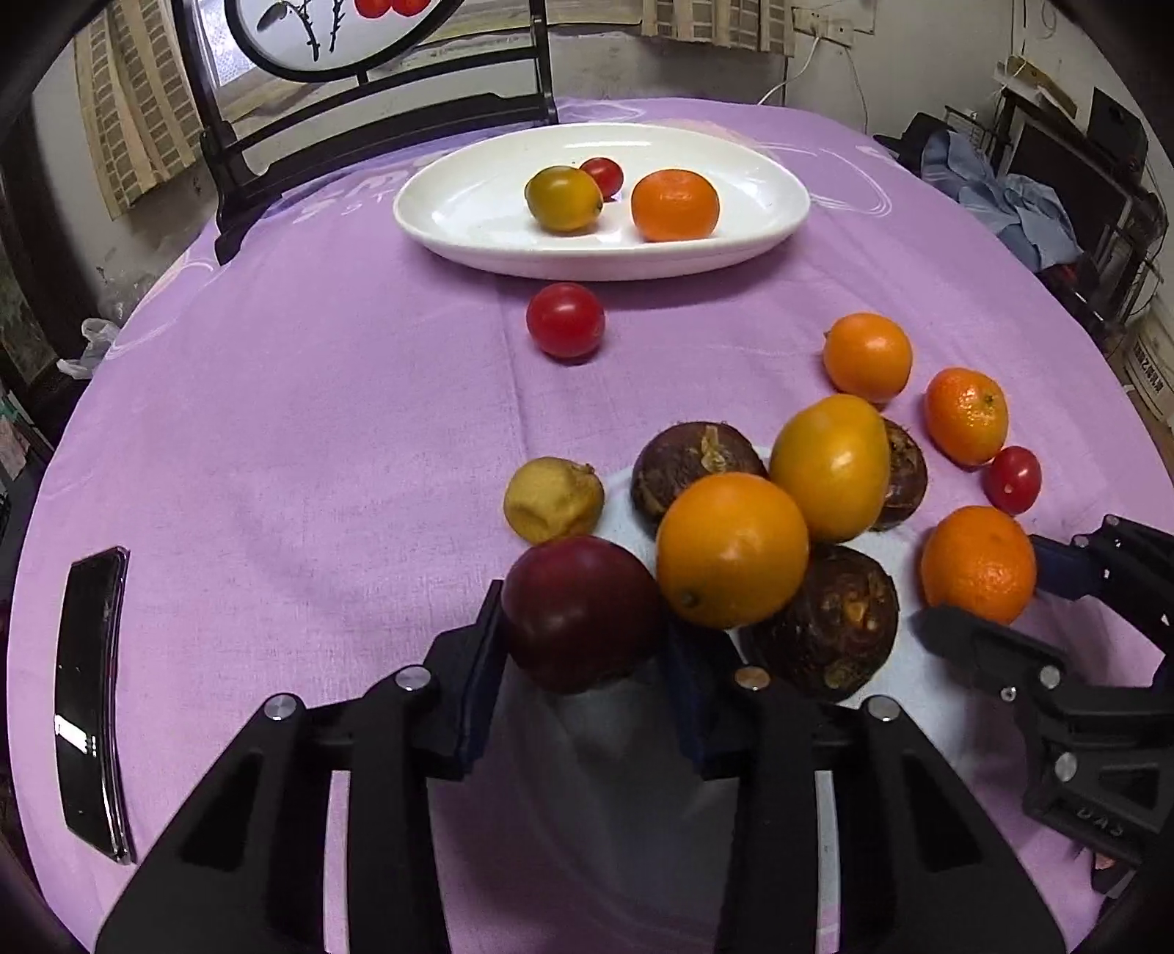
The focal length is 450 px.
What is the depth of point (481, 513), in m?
0.14
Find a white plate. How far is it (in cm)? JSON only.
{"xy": [462, 207], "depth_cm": 25.3}
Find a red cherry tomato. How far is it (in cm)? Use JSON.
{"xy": [564, 316], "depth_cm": 15.9}
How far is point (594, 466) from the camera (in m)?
0.15
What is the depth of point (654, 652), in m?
0.10
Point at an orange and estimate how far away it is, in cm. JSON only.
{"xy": [731, 541], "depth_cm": 8.5}
